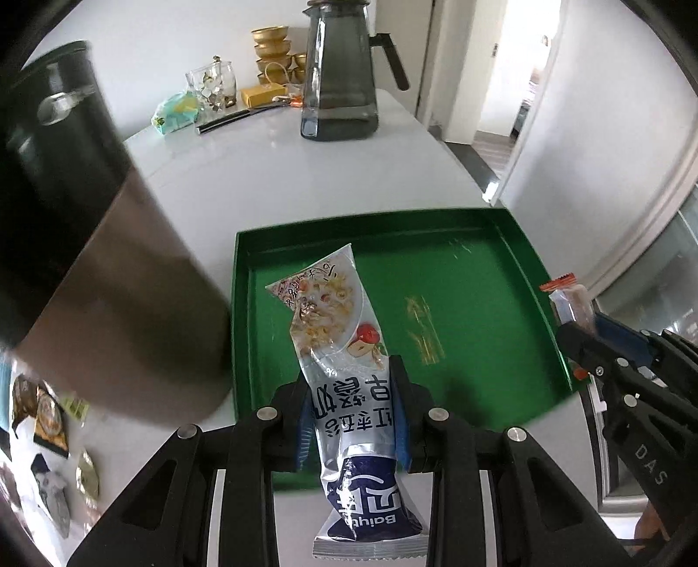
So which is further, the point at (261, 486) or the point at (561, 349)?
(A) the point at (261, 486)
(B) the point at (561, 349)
B
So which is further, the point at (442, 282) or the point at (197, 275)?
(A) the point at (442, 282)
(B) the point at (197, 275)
A
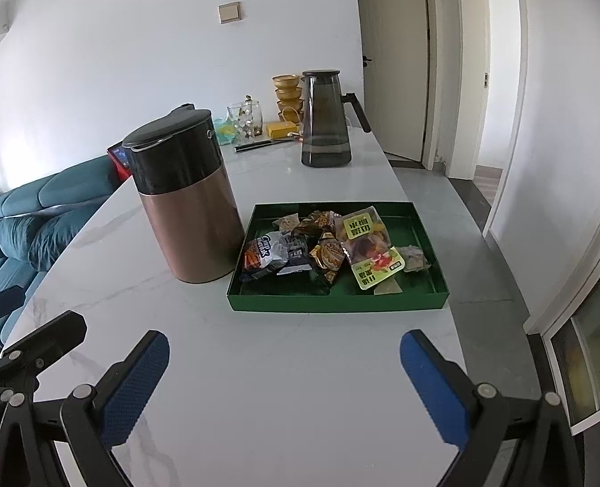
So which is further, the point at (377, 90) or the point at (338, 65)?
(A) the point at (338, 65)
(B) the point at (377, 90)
B
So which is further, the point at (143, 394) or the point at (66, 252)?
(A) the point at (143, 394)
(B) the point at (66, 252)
B
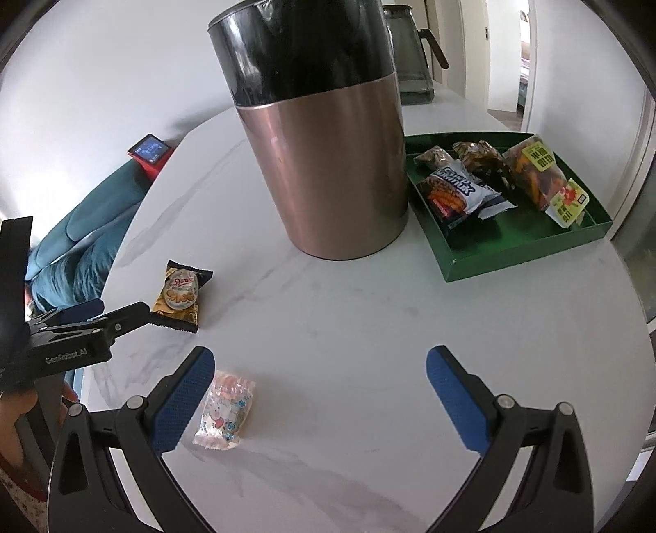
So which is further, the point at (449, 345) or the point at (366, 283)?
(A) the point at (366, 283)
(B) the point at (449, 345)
A
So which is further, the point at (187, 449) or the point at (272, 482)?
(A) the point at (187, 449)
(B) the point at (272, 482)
A
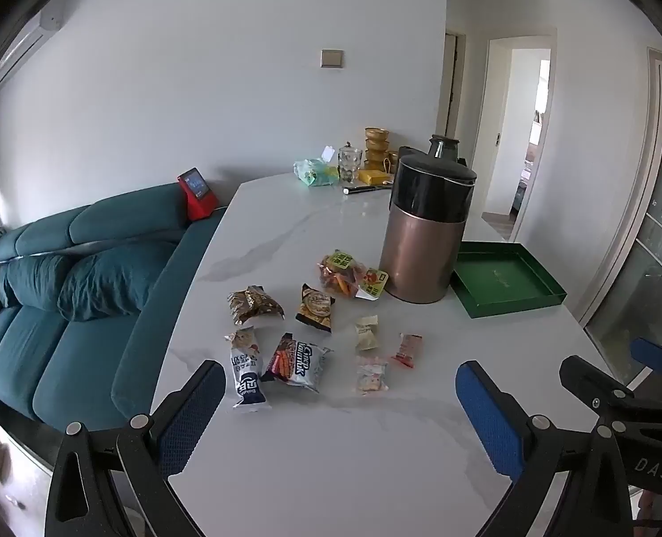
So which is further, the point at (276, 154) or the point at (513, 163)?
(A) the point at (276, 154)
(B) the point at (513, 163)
B
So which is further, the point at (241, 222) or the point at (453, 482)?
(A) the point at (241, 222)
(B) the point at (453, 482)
A
